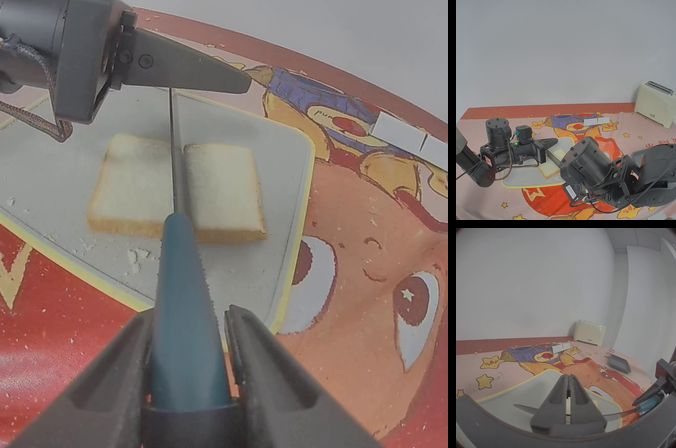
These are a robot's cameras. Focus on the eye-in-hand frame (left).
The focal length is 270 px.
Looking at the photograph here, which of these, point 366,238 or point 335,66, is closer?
point 366,238

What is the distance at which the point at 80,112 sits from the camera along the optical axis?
0.085 meters

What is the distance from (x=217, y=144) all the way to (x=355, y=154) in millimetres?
137

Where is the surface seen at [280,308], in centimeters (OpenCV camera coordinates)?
(3.0, 4.6, 14.3)

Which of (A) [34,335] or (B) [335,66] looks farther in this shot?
(B) [335,66]

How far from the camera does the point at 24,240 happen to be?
13.4 centimetres

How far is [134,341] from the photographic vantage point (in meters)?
0.076

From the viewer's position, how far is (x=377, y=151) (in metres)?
0.252

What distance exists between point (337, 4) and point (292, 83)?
0.172 metres

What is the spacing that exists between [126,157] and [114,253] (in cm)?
6.7

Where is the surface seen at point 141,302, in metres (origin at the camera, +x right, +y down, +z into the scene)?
(-0.040, 0.040, 0.131)

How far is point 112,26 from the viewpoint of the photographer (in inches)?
2.93

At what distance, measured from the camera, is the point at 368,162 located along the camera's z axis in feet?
0.781

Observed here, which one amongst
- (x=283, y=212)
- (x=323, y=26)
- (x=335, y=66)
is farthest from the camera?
(x=335, y=66)

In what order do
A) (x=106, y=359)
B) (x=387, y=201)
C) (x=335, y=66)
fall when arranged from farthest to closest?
1. (x=335, y=66)
2. (x=387, y=201)
3. (x=106, y=359)

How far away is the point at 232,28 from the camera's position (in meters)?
0.407

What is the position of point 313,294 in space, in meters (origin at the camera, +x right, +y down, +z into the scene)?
(0.052, 0.041, 0.154)

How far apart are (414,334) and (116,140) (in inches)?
8.79

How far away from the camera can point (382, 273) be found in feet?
0.553

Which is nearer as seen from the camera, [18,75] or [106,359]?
[106,359]

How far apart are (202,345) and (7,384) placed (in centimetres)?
10.3

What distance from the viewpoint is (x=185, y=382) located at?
68 mm

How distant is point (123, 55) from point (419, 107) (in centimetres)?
45.9
